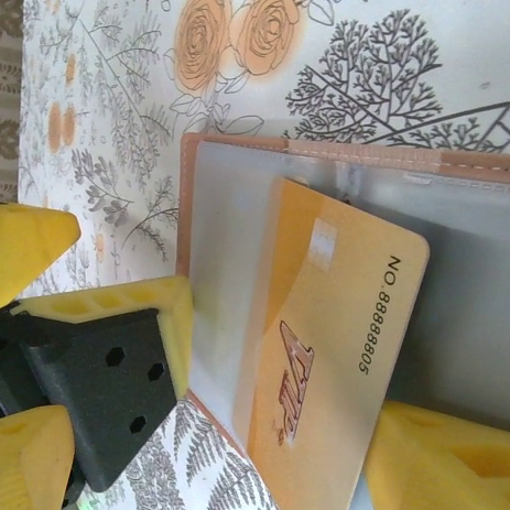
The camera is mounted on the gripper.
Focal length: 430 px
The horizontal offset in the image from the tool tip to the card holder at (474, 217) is 4.9 cm to the right.
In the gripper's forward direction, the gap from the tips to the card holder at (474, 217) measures 0.7 cm.
